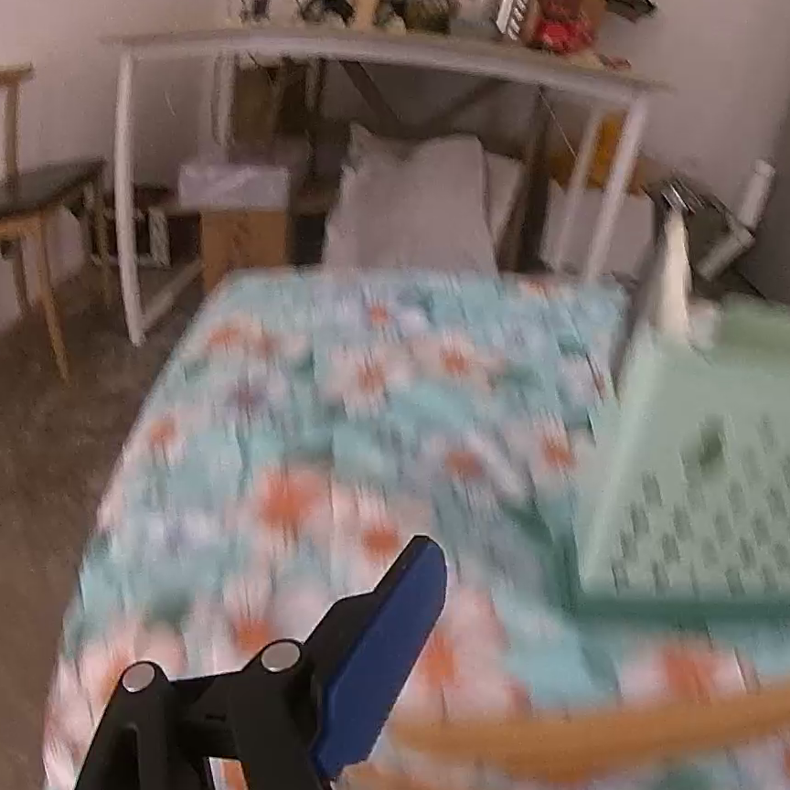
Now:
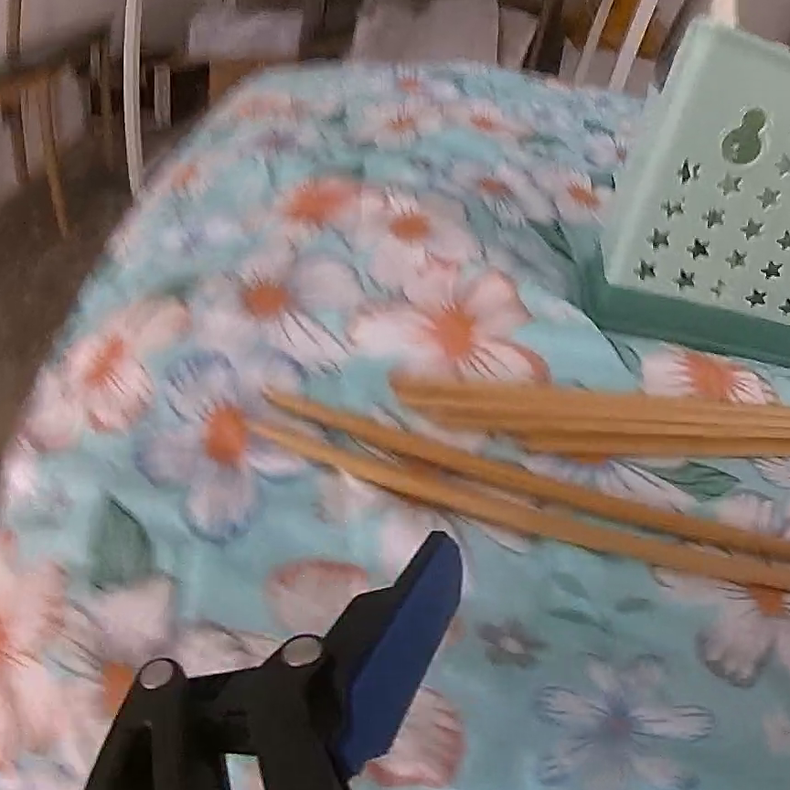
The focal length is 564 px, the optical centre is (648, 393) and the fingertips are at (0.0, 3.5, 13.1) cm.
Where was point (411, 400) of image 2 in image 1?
[403, 736]
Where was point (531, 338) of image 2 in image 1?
[509, 665]
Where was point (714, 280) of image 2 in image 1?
[688, 566]
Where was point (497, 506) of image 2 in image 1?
out of view
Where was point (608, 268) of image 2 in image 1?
[581, 567]
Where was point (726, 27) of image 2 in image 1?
[678, 344]
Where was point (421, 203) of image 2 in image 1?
[389, 506]
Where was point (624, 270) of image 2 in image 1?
[595, 574]
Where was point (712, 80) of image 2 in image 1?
[667, 398]
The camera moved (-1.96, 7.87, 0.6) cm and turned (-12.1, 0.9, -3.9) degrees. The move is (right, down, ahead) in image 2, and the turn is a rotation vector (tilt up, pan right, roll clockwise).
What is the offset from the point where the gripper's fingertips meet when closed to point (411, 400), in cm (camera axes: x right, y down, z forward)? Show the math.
In image 1: (403, 736)
Lens distortion: too large to triangulate
Depth by eye ≈ 17.4 cm
Right of the camera ≈ -7.8 cm
Down from the camera ≈ 0.2 cm
Offset = (right, down, depth) − fingertips = (-7.8, 0.2, 17.4) − (0.0, 3.5, 13.1) = (-7.8, -3.3, 4.3) cm
Would the fingertips close on that exact spot? no
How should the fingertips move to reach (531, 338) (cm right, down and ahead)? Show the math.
In image 1: (509, 665)
Lens distortion: too large to triangulate
Depth by eye ≈ 21.1 cm
Right of the camera = (x − centre x) × depth / focal length = (531 − 648) × 21.1 / 564 = -4.4 cm
Down from the camera = (y − centre y) × depth / focal length = (338 − 393) × 21.1 / 564 = -2.1 cm
Offset = (right, down, depth) − fingertips = (-4.4, -2.1, 21.1) − (0.0, 3.5, 13.1) = (-4.4, -5.6, 8.0) cm
Would the fingertips close on that exact spot? no
